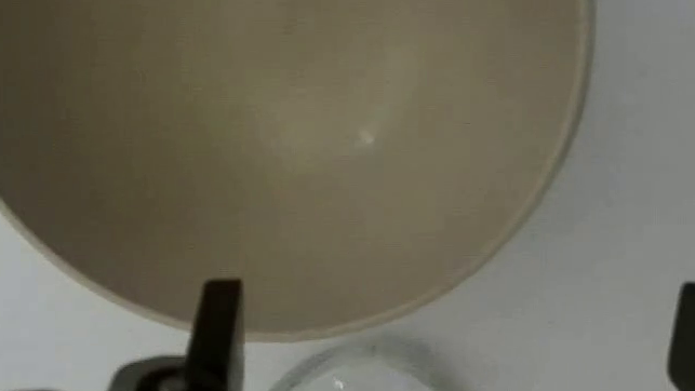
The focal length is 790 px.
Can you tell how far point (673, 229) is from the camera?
0.264 m
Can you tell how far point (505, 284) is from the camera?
0.277 m
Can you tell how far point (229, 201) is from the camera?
0.241 m
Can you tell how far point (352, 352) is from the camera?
0.293 m
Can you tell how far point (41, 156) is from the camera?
0.208 m
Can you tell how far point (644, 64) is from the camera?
0.244 m
